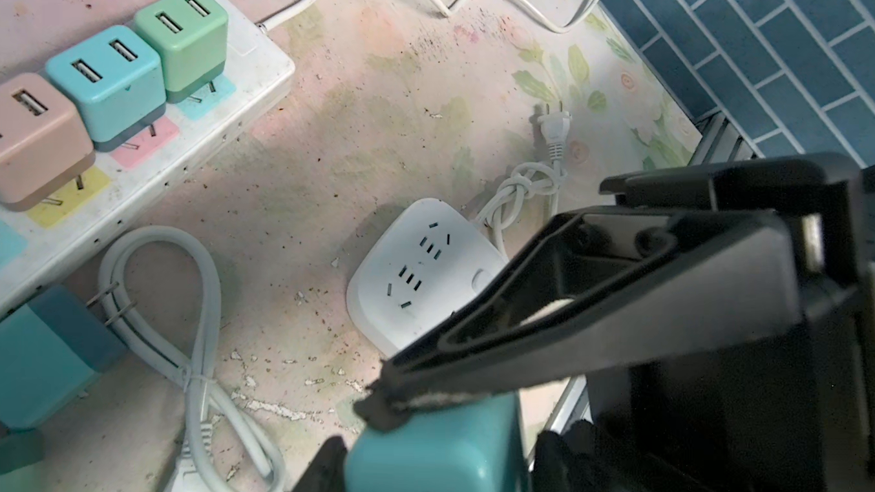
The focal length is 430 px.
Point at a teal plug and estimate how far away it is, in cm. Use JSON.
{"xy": [48, 349], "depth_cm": 19.3}
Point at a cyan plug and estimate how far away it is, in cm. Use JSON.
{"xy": [108, 72], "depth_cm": 19.8}
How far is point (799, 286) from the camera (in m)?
0.09
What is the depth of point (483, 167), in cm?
37.9
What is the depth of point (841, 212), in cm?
9.3
